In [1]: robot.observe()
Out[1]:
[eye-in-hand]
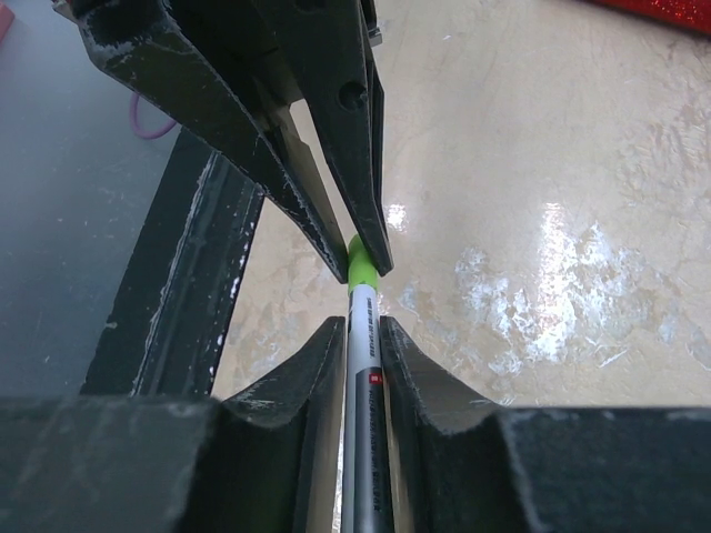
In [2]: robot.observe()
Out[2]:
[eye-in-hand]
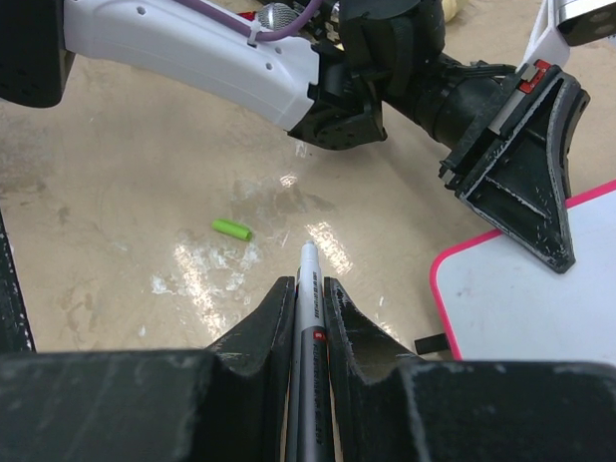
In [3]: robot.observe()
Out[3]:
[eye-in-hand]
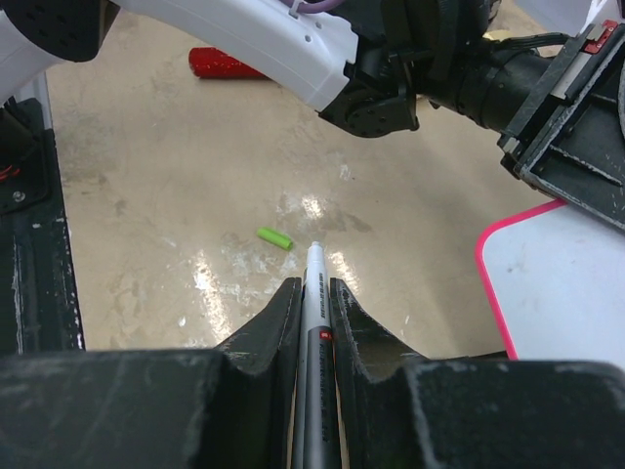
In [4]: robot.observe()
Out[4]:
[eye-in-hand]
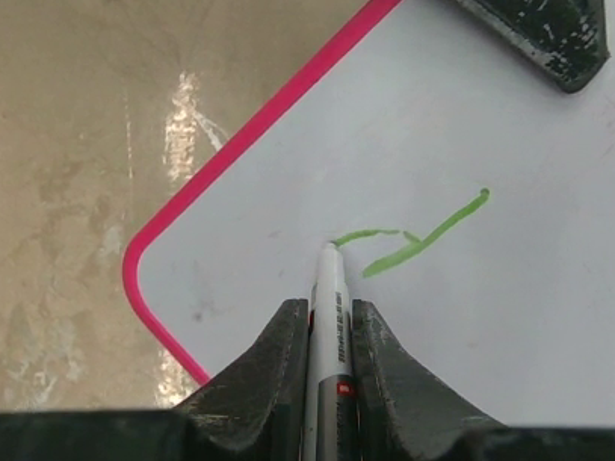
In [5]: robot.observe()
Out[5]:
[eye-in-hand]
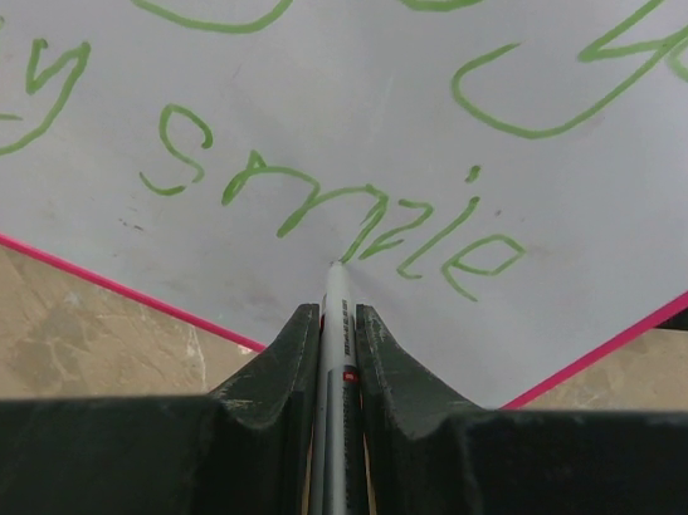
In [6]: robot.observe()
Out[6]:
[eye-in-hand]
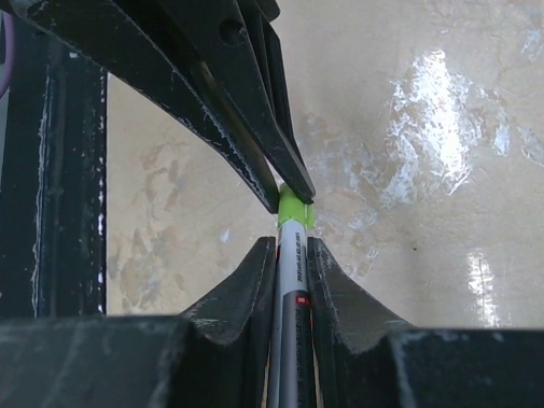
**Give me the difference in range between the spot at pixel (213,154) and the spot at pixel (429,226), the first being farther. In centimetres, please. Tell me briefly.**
Around 7 cm, I think.

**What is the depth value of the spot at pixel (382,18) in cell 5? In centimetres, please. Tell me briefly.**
Looks like 14 cm.

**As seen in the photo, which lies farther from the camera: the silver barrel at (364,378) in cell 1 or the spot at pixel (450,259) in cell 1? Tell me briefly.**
Looks like the spot at pixel (450,259) in cell 1.

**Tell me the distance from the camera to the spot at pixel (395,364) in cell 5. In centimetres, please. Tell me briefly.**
Estimated at 10 cm.

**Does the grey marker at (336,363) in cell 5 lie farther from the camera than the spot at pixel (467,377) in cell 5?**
no

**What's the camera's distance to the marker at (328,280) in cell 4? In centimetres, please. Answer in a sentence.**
The marker at (328,280) in cell 4 sits about 15 cm away.

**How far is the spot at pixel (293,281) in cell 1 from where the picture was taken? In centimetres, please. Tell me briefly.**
Around 35 cm.

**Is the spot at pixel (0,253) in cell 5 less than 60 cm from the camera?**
yes

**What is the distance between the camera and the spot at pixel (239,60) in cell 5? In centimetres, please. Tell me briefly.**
Close to 15 cm.

